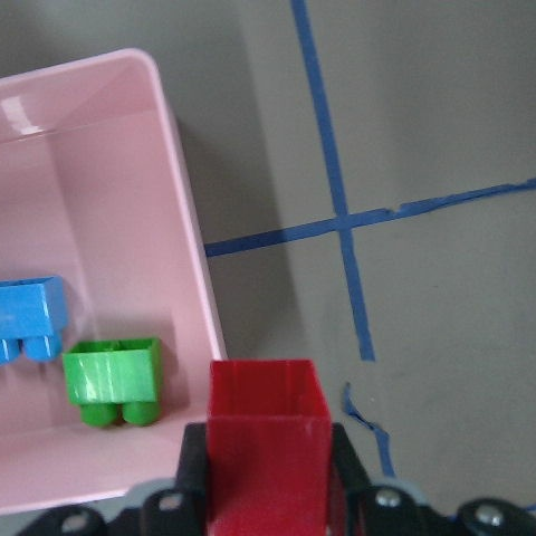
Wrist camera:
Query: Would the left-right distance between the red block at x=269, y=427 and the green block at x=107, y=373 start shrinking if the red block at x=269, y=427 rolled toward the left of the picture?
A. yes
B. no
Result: A. yes
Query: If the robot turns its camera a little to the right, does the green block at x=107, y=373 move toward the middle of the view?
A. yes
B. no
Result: B. no
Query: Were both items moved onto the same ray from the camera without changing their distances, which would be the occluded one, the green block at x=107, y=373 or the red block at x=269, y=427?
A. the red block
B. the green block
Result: B. the green block
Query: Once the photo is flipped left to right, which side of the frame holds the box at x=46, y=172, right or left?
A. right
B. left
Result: A. right
